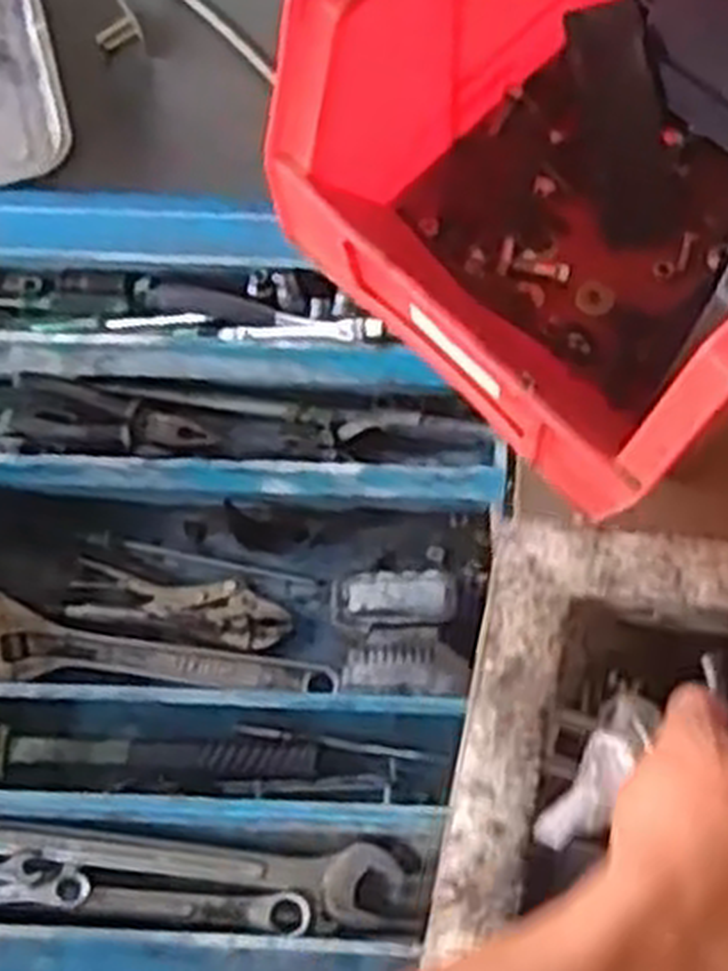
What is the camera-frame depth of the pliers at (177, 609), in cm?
117.9
